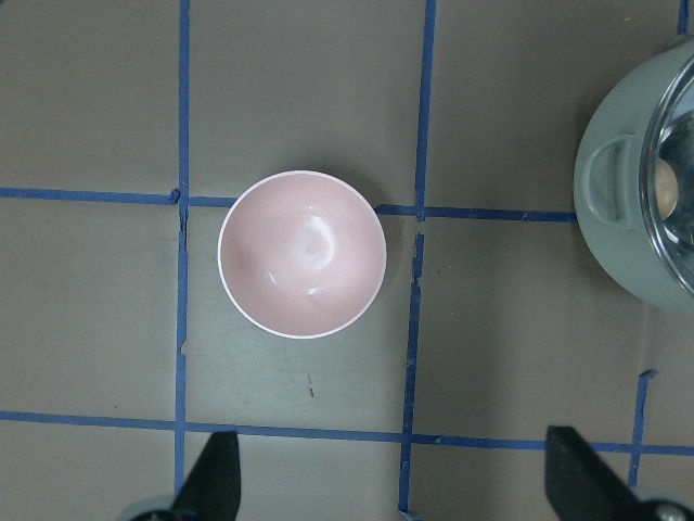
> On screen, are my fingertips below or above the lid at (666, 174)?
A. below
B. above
A
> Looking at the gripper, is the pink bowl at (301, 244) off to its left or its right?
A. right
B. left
B
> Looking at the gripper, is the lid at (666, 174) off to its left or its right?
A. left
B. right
B
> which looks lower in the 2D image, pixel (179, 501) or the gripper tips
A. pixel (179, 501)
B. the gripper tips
A
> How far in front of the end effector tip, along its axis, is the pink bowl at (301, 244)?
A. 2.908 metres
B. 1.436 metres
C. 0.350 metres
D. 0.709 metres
C
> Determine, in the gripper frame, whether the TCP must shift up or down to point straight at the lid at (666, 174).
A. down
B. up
B
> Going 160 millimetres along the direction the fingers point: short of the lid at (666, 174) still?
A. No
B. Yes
B
